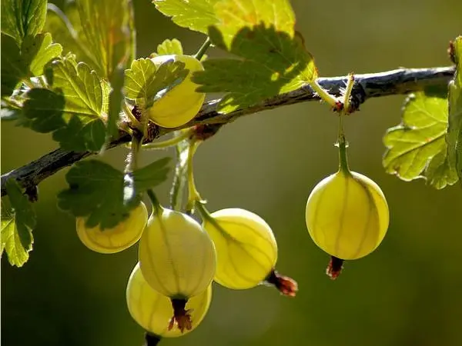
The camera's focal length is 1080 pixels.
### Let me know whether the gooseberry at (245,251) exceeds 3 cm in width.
No.

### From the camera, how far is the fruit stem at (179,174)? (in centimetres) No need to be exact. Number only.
23

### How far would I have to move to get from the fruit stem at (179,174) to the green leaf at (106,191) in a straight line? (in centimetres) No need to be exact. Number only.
5

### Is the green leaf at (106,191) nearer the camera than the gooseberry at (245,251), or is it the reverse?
green leaf

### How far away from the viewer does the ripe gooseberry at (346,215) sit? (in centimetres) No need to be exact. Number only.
20

